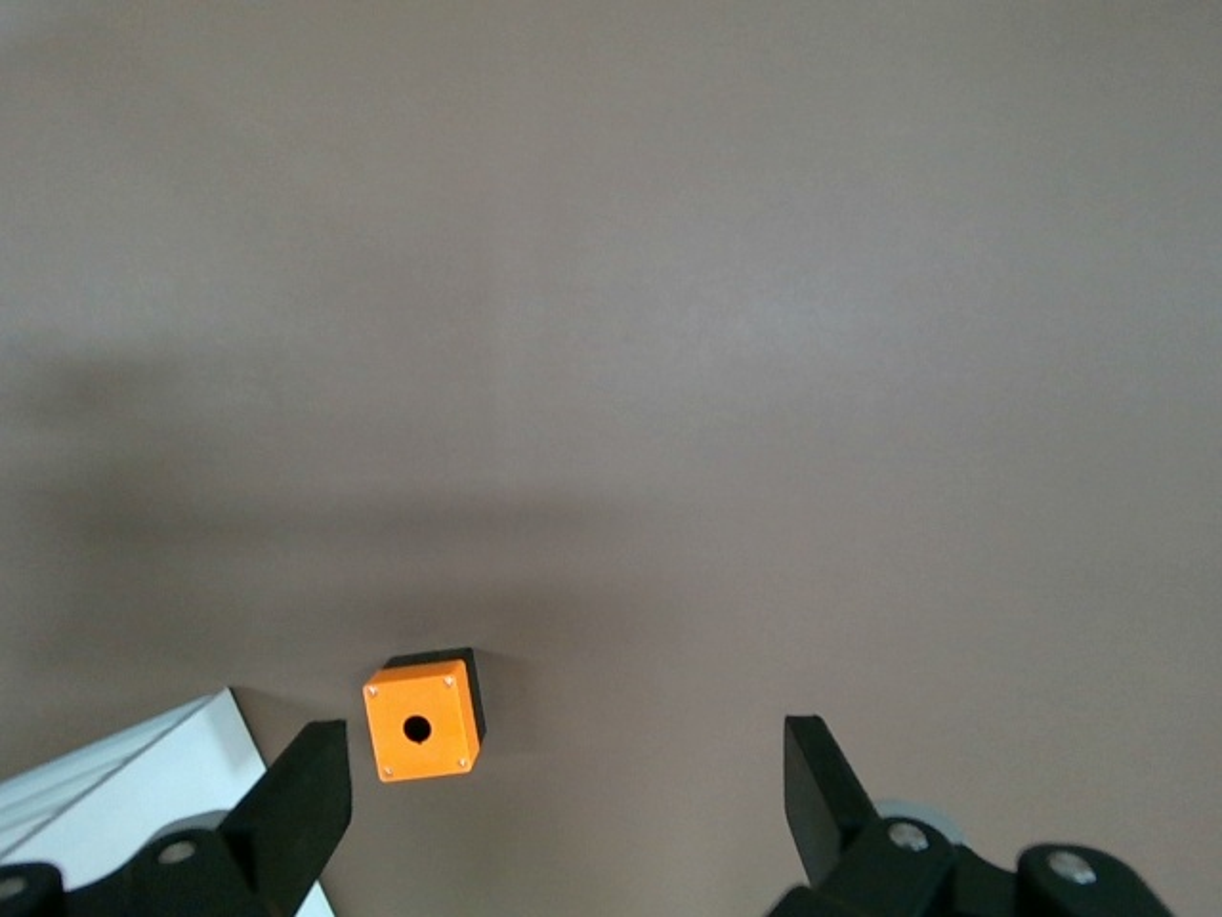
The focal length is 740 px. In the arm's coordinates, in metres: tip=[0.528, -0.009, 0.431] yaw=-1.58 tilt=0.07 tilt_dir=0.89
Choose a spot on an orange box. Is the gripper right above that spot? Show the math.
Orange box: at (422, 698)
Spot straight below the gripper: (625, 494)
Gap right in the picture ≈ -0.154 m
Gap up in the picture ≈ -0.146 m
Picture right, in the arm's axes = (cos(yaw), sin(yaw)) = (cos(-1.58), sin(-1.58)) = (-0.009, -1.000)
Picture up, in the arm's axes = (-sin(yaw), cos(yaw)) = (1.000, -0.009)
Move = gap right · picture right + gap up · picture up = -0.154 · (-0.009, -1.000) + (-0.146) · (1.000, -0.009) = (-0.145, 0.155) m
Target = tip + move = (0.528, -0.009) + (-0.145, 0.155) = (0.383, 0.146) m
Distance to move = √((-0.145)² + 0.155²) = 0.212 m
Lined up (within 0.02 m)? 0.212 ≥ 0.02, so no
